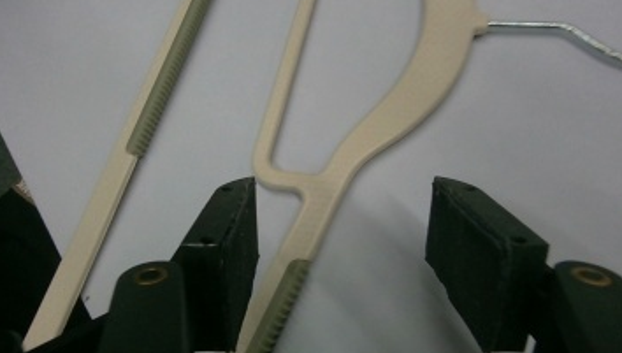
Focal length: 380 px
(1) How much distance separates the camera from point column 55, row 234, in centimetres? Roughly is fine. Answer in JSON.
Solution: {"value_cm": 14}
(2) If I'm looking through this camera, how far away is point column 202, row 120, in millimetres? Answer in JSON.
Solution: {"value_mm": 149}
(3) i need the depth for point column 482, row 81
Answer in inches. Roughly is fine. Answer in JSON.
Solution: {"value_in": 5}
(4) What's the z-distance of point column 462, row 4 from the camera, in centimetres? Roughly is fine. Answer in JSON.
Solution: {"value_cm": 15}
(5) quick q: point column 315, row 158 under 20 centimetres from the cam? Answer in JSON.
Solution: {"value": true}
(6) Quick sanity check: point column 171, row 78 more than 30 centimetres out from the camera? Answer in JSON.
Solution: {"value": false}
